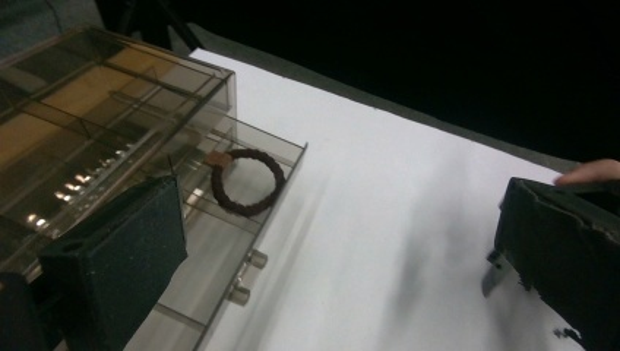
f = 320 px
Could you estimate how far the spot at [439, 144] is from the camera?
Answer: About 384 mm from the camera.
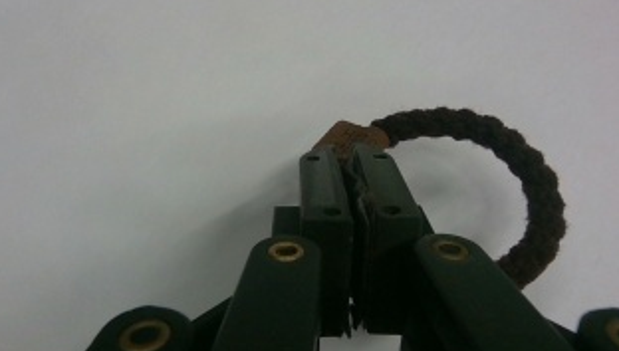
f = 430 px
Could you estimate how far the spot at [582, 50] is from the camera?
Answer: About 173 mm from the camera.
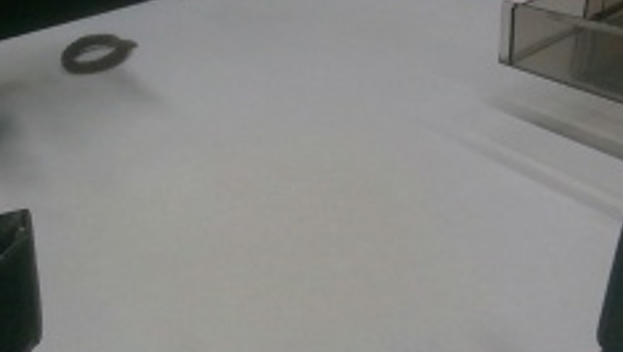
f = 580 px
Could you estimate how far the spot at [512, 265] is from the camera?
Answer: About 220 mm from the camera.
